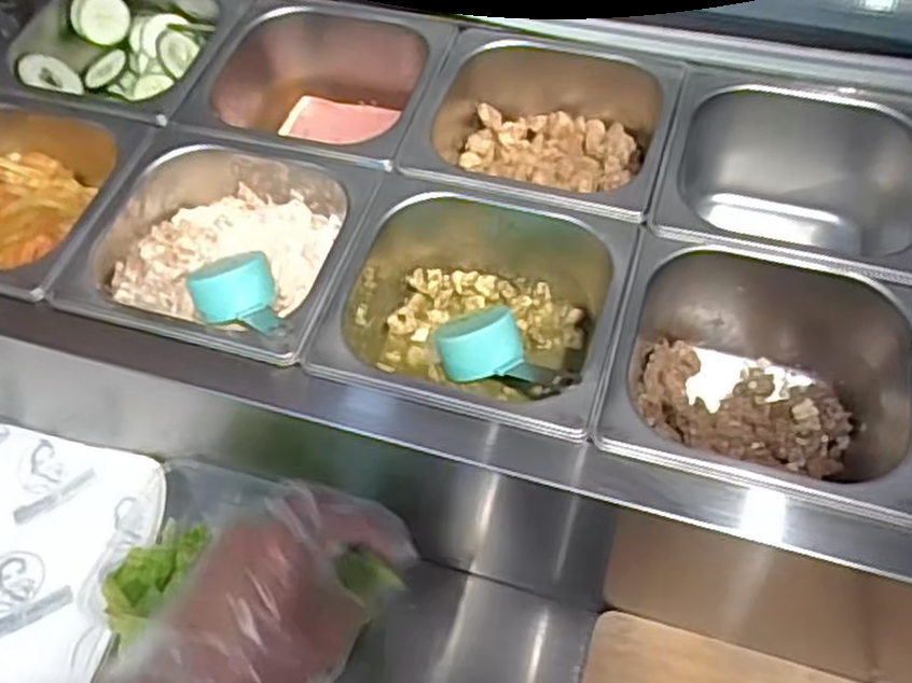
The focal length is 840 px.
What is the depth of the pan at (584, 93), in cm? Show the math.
Edges: (427, 93), (665, 144)
Real size ≈ 18.3 cm
Size in the image = √((665 − 427)² + (144 − 93)²) = 243 px
Distance = focal length × real size ÷ size in the image = 840 × 18.3 ÷ 243 = 63.3 cm
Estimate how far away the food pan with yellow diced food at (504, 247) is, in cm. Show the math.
Edges: (341, 275), (611, 340)
Real size ≈ 18.0 cm
Size in the image = √((611 − 341)² + (340 − 275)²) = 278 px
Distance = focal length × real size ÷ size in the image = 840 × 18.0 ÷ 278 = 54.4 cm
